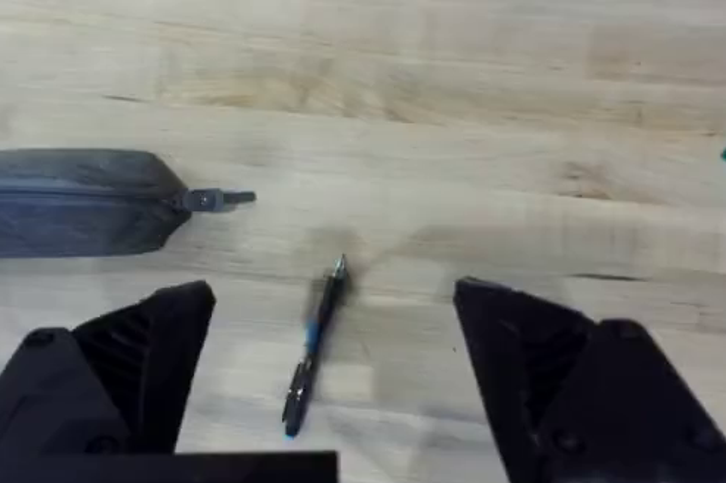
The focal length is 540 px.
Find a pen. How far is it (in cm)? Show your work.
Pixel: (304, 373)
Opposite edges: (286, 434), (343, 255)
Apparent size = √((343 - 286)² + (434 - 255)²) = 188 px
True size ≈ 14.5 cm
Distance = focal length · true size / apparent size = 540 · 14.5 / 188 = 41.6 cm
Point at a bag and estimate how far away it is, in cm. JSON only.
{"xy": [37, 203], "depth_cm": 35.8}
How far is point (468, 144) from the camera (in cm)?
41.3
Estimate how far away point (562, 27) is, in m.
0.409
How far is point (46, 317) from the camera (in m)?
0.441
